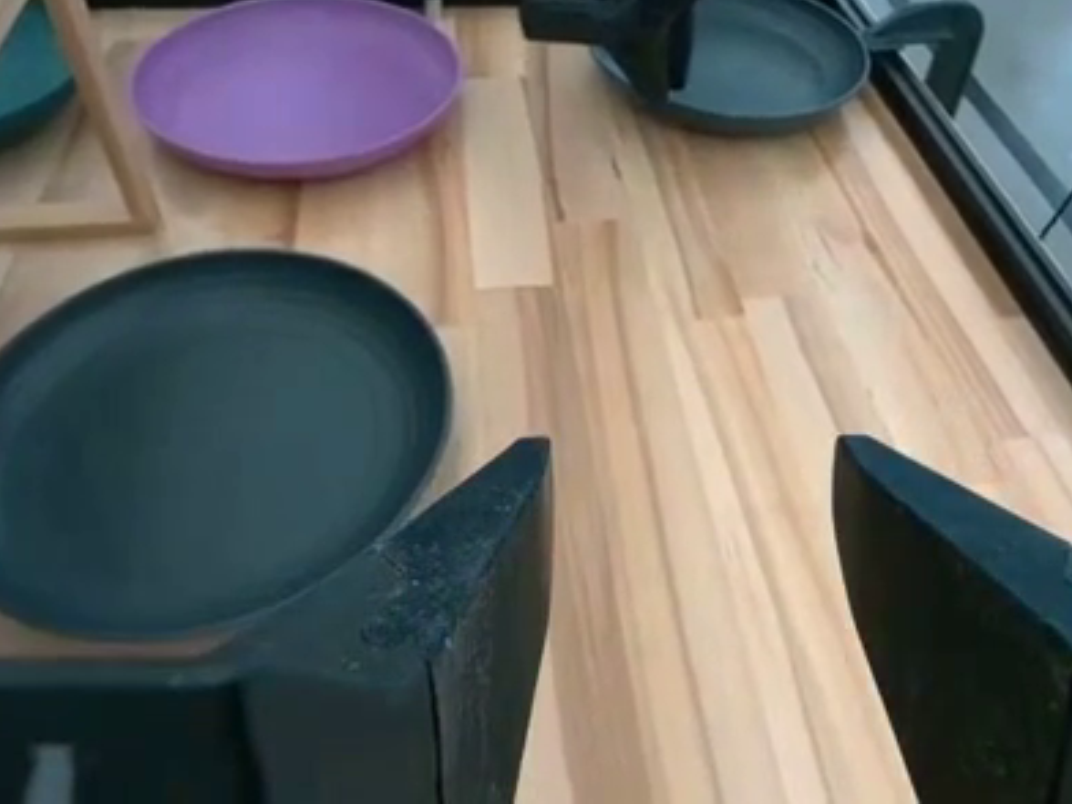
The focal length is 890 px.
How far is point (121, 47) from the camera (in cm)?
60.3
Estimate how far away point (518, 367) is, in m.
0.427
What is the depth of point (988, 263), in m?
0.518
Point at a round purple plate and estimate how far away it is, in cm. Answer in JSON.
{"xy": [302, 83], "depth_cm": 57.6}
